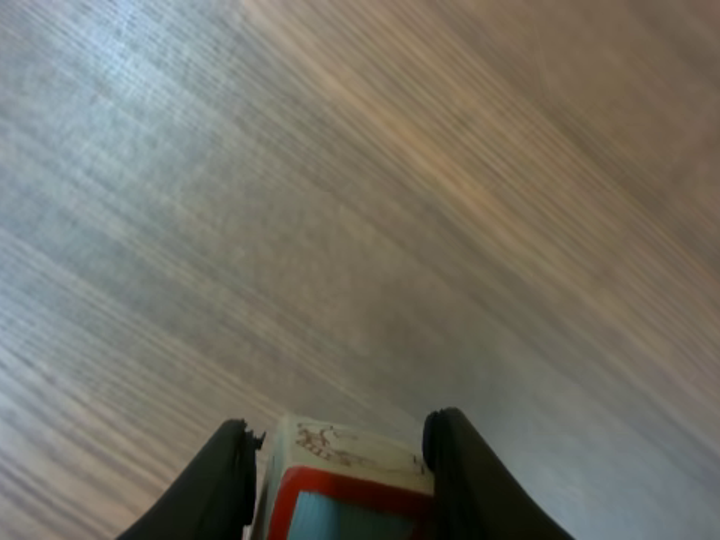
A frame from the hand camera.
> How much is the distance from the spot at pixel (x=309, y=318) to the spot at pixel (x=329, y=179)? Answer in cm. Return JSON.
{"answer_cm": 4.6}
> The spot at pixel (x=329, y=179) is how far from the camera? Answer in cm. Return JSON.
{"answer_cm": 15.9}
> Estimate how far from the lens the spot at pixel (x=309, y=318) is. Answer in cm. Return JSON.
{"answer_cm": 15.9}
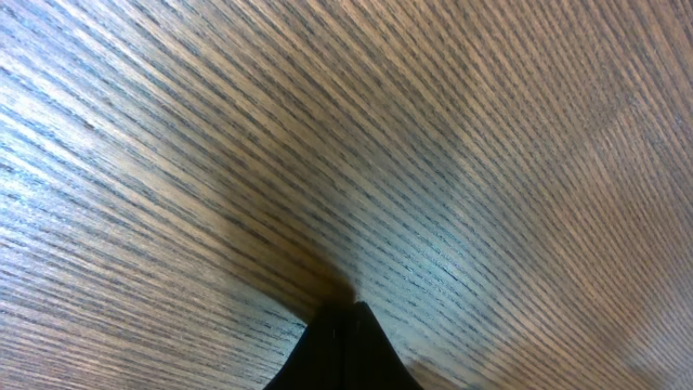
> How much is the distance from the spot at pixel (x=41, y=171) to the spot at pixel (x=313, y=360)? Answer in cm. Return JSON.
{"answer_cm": 6.1}
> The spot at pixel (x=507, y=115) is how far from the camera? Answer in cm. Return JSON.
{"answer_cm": 8.6}
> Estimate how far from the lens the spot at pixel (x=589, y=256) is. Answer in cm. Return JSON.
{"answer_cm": 11.7}
